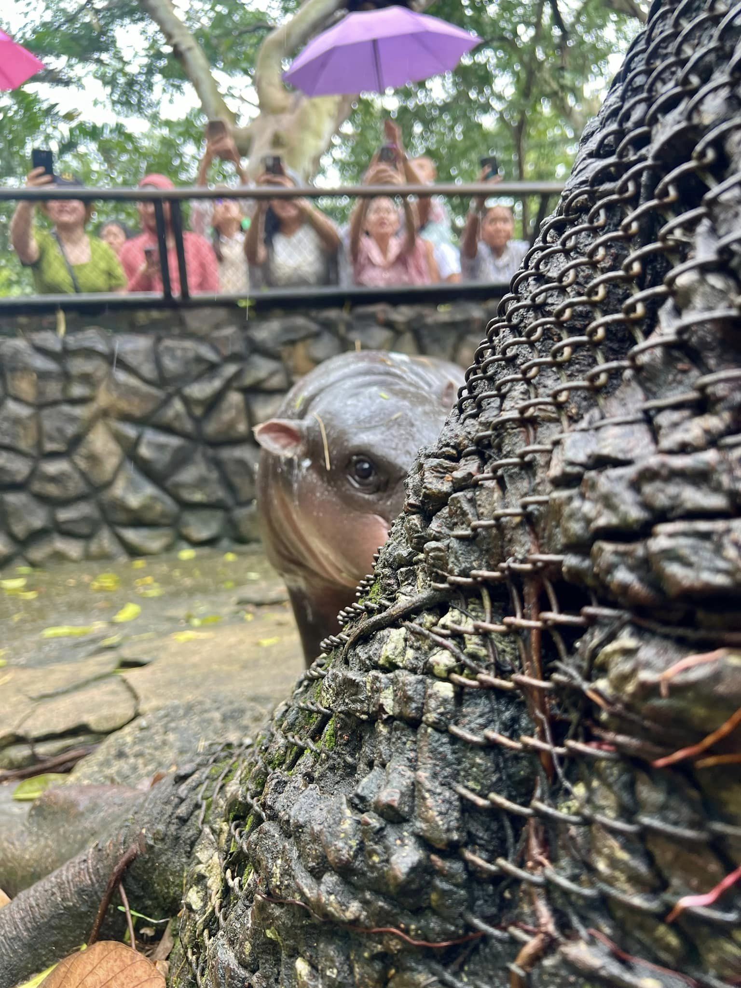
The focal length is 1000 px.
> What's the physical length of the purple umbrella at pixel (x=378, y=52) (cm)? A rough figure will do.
96 cm
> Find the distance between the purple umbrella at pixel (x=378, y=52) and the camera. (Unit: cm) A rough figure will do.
500 cm
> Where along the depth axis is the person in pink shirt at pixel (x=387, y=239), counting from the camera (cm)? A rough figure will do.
476 cm
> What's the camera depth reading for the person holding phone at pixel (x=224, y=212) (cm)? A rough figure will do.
473 cm
